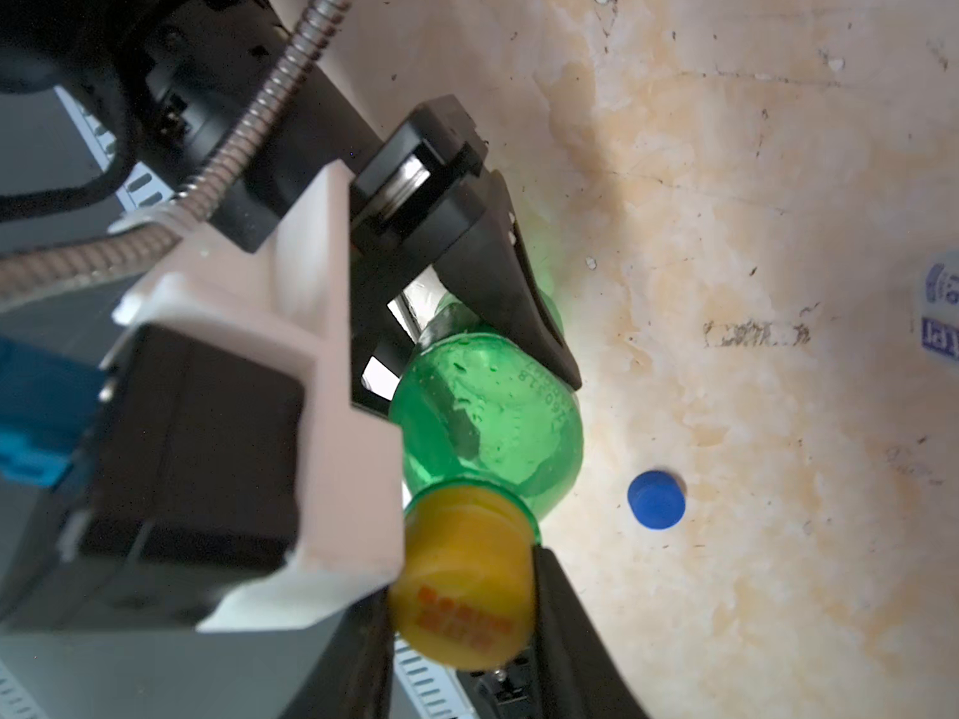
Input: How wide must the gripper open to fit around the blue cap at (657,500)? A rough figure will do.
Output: The blue cap at (657,500): about 35 millimeters.
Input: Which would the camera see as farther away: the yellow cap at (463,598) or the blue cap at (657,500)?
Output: The blue cap is further.
